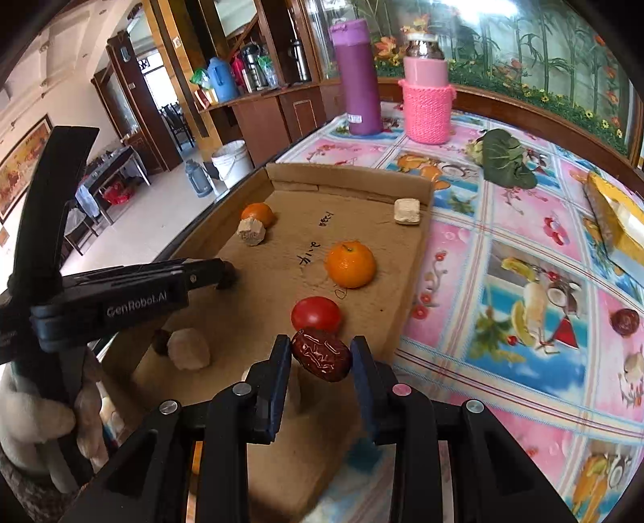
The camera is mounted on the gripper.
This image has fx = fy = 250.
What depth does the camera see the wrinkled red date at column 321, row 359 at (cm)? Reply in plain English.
About 11.2 cm.

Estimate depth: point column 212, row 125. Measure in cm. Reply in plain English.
About 160.8 cm from the camera.

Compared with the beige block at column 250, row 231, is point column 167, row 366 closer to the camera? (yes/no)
Yes

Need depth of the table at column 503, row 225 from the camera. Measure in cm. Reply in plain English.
Close to 20.0 cm.

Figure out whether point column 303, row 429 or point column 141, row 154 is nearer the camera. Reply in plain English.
Point column 303, row 429 sits closer.

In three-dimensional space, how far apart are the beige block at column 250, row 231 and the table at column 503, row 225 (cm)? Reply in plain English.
roughly 25.7 cm

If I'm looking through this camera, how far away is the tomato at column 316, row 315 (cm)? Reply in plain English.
Roughly 15.2 cm from the viewpoint.

